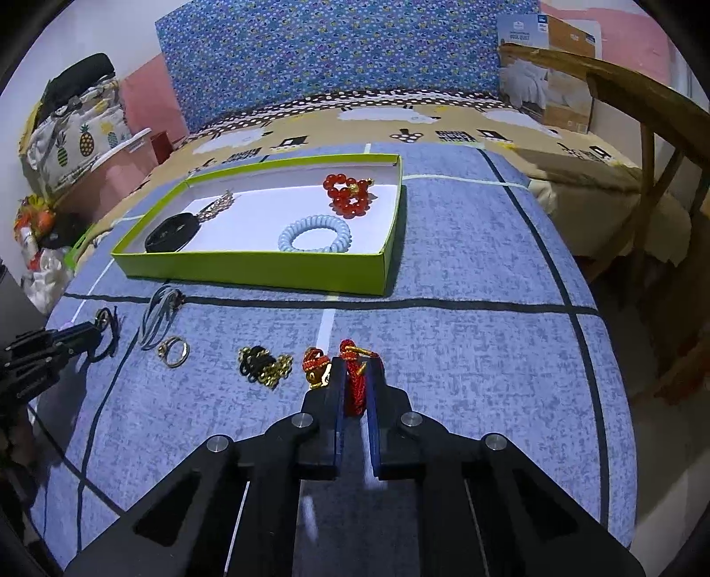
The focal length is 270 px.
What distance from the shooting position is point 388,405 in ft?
0.282

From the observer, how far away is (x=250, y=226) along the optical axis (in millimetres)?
234

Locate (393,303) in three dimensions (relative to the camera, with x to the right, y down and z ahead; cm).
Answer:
(2.4, 0.3, 15.9)

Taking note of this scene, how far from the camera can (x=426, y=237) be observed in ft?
0.640

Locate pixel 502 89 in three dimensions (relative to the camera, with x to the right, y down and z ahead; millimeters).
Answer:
(735, -1024, 893)

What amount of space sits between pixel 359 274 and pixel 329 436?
98 mm

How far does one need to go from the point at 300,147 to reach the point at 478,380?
65.1 cm

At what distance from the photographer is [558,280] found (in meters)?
0.154

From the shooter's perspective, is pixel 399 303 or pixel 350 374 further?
pixel 399 303

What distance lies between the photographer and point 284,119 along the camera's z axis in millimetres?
876

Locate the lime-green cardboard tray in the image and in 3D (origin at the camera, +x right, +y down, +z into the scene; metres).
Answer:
[266,271], at (-0.054, -0.016, 0.166)

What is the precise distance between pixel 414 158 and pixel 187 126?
1.519 meters

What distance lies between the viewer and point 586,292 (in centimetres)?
14.4

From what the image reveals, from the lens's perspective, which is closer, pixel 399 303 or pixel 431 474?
pixel 431 474

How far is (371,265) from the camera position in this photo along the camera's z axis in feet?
0.481

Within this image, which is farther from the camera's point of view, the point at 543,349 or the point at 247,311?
the point at 247,311

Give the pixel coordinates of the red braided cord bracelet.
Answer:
(354, 381)

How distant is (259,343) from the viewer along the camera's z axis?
5.98 inches

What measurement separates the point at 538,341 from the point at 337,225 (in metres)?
0.162
